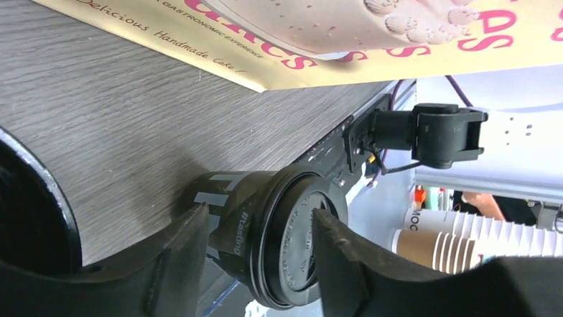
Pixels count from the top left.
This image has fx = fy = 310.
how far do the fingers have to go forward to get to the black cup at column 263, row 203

12 millimetres

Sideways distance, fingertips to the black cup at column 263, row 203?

right by 2 millimetres

